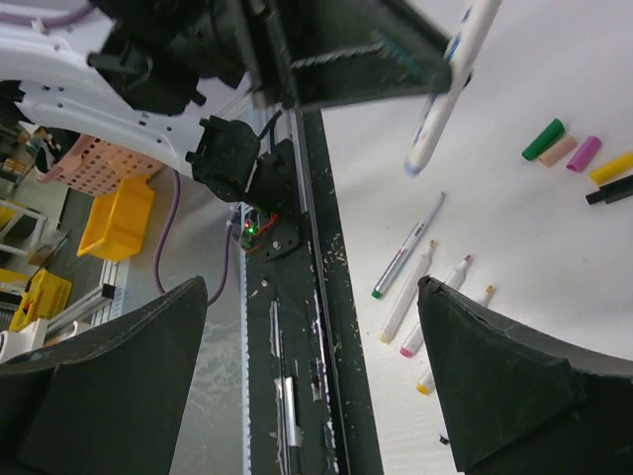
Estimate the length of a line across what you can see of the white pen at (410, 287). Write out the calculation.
Real size ≈ 10.9 cm
Edge pixels: (384, 341), (433, 243)
Size in pixels = sqrt((433 - 384)^2 + (341 - 243)^2) = 110 px
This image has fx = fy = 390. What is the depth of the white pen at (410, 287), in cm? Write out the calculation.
Distance = focal length * real size / size in pixels = 390 * 10.9 / 110 = 38.6 cm
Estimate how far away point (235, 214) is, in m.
0.620
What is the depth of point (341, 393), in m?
0.401
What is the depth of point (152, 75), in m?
0.277
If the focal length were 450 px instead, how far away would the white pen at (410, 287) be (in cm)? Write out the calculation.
Distance = focal length * real size / size in pixels = 450 * 10.9 / 110 = 44.6 cm
